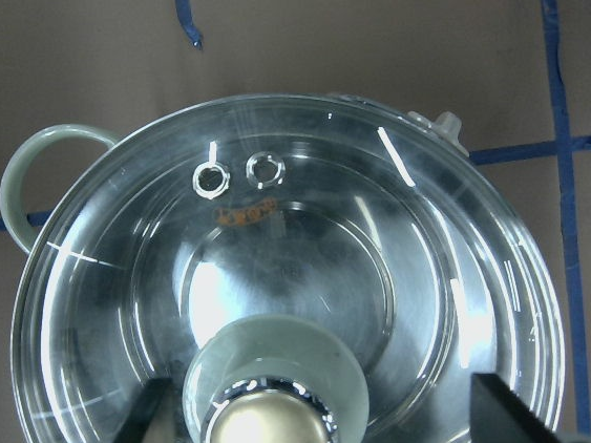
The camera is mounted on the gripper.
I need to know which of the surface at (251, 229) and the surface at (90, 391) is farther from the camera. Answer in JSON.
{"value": "surface at (251, 229)"}
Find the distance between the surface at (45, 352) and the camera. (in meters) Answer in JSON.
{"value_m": 0.222}
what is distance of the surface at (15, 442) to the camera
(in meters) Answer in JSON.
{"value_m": 0.364}
